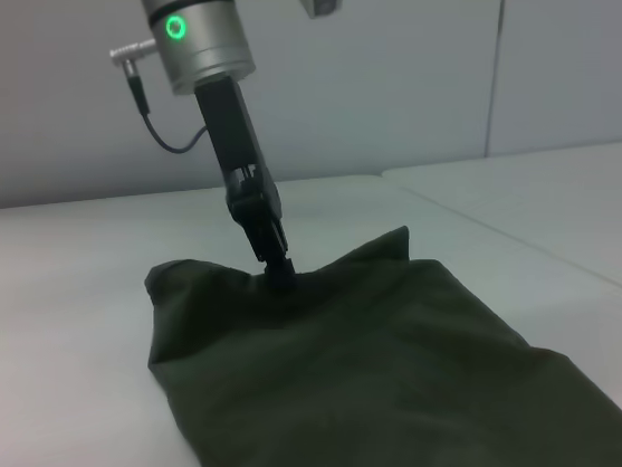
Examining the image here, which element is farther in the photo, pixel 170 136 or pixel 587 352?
pixel 170 136

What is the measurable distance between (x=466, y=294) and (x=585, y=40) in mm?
636

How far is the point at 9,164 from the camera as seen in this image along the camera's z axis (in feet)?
2.513

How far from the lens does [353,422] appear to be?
1.238ft

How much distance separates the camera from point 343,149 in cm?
90.9

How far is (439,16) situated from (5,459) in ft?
2.450

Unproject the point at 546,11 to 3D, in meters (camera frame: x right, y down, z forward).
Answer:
(0.330, -0.310, 0.952)

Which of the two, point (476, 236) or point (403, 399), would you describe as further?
point (476, 236)

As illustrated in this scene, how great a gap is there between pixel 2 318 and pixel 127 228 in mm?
210

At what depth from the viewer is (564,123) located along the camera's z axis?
3.397 ft

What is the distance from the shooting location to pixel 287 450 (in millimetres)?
356

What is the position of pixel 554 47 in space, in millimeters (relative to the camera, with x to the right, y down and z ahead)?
(351, -268, 979)

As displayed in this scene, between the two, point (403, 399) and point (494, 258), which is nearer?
point (403, 399)

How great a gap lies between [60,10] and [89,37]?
0.125ft

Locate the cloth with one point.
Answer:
(353, 361)

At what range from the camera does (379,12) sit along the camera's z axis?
2.820ft

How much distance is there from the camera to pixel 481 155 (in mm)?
998

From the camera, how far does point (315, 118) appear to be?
0.878m
